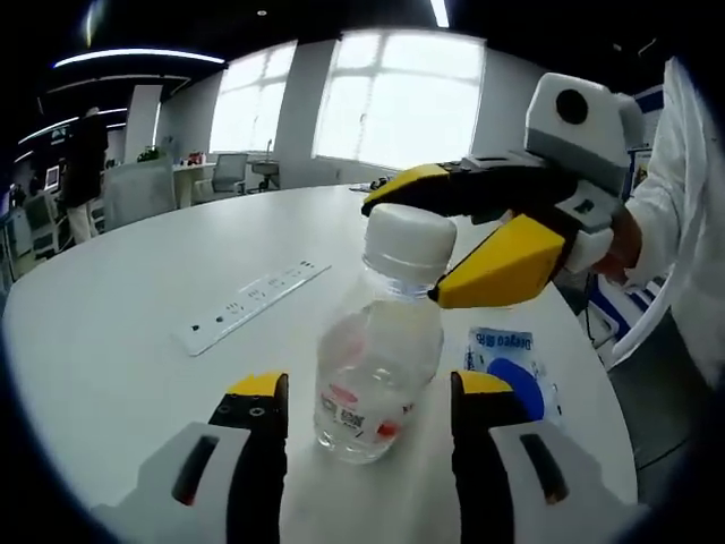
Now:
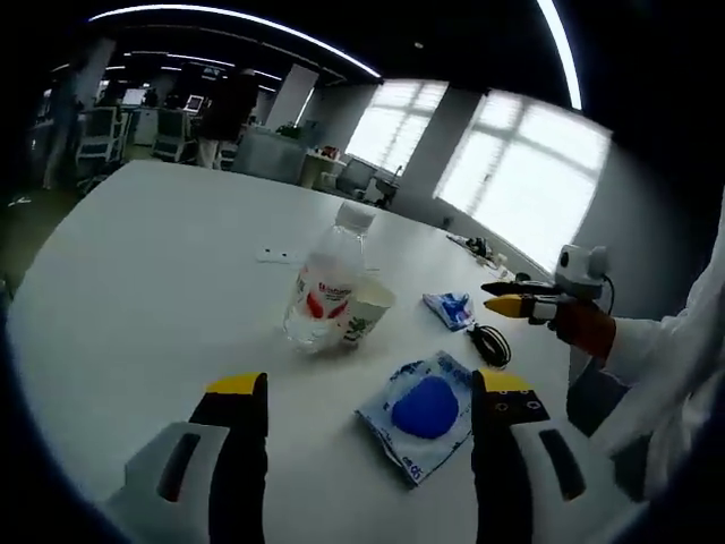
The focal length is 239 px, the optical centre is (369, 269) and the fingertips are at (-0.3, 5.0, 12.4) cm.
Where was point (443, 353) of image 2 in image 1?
[477, 328]
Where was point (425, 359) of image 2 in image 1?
[464, 345]
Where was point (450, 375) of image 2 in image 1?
[495, 347]
